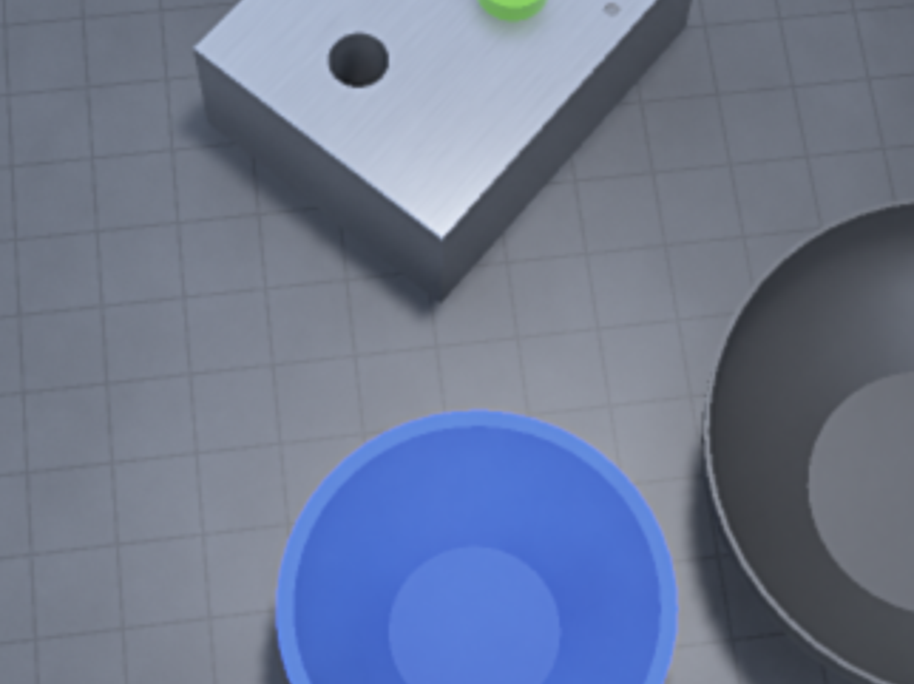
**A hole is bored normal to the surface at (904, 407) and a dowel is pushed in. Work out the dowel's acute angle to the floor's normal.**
0°

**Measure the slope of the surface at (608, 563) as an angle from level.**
53°

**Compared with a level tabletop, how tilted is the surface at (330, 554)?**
55°

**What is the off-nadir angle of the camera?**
20°

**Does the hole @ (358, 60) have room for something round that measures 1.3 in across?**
No

